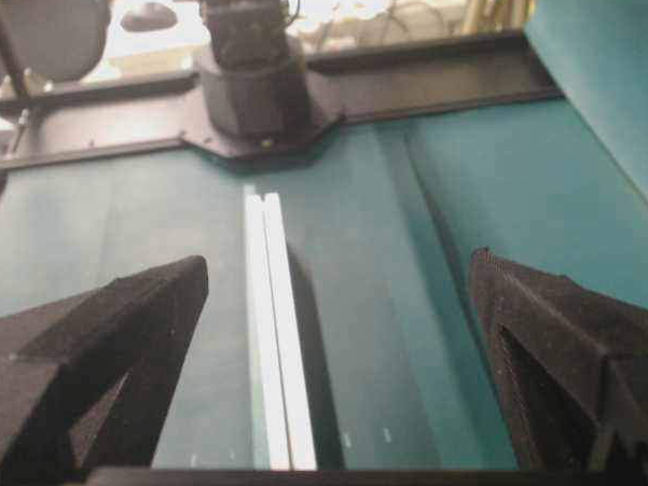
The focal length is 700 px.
**What's the range from the camera to the surface at x=331, y=143? Tell me briefly.**
0.812 metres.

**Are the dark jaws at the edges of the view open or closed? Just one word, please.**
Open

**What's the camera depth reading for the rail at x=274, y=333? Tell me briefly.**
Roughly 0.560 metres from the viewpoint.

**which of the surface at x=218, y=382 and the surface at x=143, y=124 does the camera see from farther away
Answer in a sentence.**
The surface at x=143, y=124 is the more distant one.

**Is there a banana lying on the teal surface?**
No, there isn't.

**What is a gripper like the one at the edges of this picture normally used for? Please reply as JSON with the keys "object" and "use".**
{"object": "gripper", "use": "grasping and holding objects"}

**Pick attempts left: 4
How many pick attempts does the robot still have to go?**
There are 4 pick attempts left.

